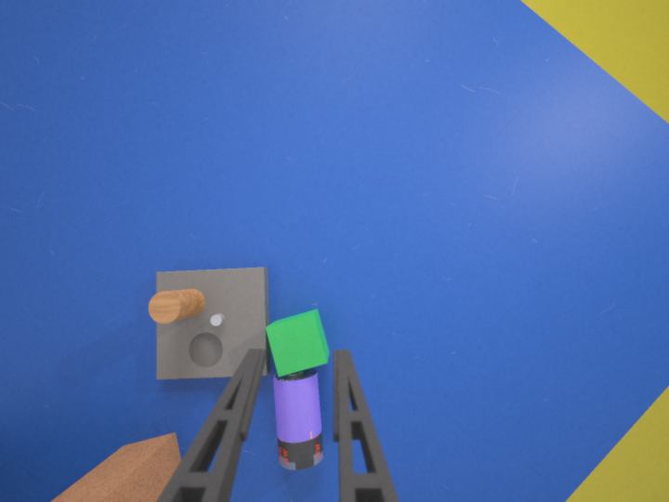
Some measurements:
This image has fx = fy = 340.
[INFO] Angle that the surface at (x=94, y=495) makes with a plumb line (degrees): 0
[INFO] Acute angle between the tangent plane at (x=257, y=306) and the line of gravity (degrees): 90
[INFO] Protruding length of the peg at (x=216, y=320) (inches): 0.3
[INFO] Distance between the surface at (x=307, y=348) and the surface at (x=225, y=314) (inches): 2.9
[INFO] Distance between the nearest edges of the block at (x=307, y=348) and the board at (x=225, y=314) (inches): 0.2
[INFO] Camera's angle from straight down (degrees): 5
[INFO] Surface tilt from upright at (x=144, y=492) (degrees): 0
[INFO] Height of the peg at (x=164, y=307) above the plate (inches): 1.6
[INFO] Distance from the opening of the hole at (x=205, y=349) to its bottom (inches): 0.2
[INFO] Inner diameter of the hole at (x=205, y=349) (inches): 1.1
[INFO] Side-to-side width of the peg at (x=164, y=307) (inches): 0.8
